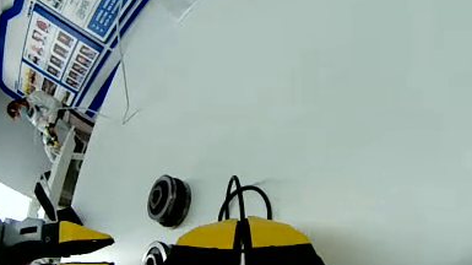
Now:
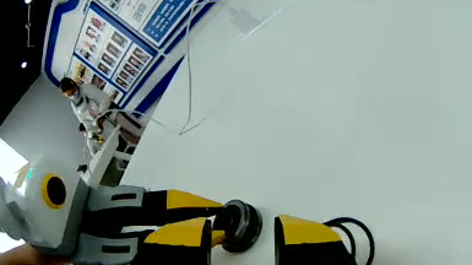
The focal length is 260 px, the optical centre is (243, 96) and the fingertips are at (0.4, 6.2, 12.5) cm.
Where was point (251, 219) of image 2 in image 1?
[178, 192]
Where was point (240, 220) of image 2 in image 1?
[168, 194]
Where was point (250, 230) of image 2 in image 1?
[179, 203]
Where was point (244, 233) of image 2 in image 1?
[173, 207]
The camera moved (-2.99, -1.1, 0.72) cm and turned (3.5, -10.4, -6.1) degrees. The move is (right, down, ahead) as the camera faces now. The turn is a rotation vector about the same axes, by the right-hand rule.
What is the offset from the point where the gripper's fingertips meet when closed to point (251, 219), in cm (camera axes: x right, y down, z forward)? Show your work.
Same point in image 1: (178, 192)
Lens distortion: too large to triangulate
Estimated depth ~ 18.4 cm
Right of the camera ~ 0.6 cm
Down from the camera ~ 9.4 cm
From the fingertips = (right, down, depth) - fingertips = (0.6, 9.4, 18.4) - (0.4, 6.2, 12.5) = (0.2, 3.2, 5.9) cm
Would the fingertips close on that exact spot? no
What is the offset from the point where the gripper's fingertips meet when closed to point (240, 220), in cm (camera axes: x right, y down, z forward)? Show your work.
Same point in image 1: (168, 194)
Lens distortion: too large to triangulate
Estimated depth ~ 18.3 cm
Right of the camera ~ -0.2 cm
Down from the camera ~ 9.4 cm
From the fingertips = (right, down, depth) - fingertips = (-0.2, 9.4, 18.3) - (0.4, 6.2, 12.5) = (-0.6, 3.2, 5.8) cm
Would the fingertips close on that exact spot? no
